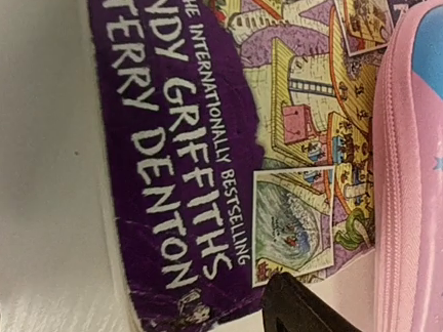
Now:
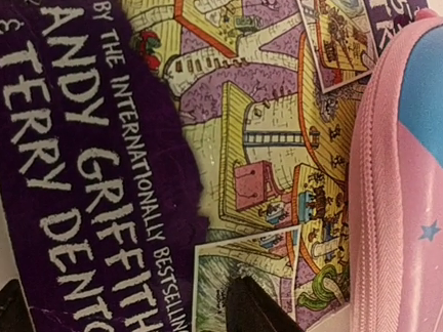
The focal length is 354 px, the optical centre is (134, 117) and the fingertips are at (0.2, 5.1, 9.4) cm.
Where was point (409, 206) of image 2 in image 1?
[424, 139]
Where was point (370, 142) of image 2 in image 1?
[390, 88]
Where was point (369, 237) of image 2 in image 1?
[392, 168]
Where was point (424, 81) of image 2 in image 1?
[431, 43]
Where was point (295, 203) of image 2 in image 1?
[330, 145]
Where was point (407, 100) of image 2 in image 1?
[419, 56]
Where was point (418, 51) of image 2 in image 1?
[427, 20]
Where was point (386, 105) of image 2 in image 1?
[402, 59]
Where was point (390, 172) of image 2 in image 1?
[407, 111]
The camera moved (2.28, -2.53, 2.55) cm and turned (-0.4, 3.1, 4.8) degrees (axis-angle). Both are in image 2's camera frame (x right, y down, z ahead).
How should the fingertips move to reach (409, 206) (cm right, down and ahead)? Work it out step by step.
In image 1: (424, 139)
Lens distortion: too large to triangulate
Estimated depth ≈ 7.5 cm
Right of the camera ≈ 7.6 cm
Down from the camera ≈ 2.4 cm
Offset = (right, down, depth) - fingertips = (7.6, 2.4, 7.5) - (0.2, 5.1, 9.4) = (7.4, -2.7, -1.9) cm
Between the fingers? no
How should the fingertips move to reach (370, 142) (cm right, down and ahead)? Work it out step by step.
In image 1: (390, 88)
Lens distortion: too large to triangulate
Estimated depth ≈ 8.3 cm
Right of the camera ≈ 6.6 cm
Down from the camera ≈ 0.7 cm
Offset = (right, down, depth) - fingertips = (6.6, 0.7, 8.3) - (0.2, 5.1, 9.4) = (6.4, -4.4, -1.1) cm
Between the fingers? no
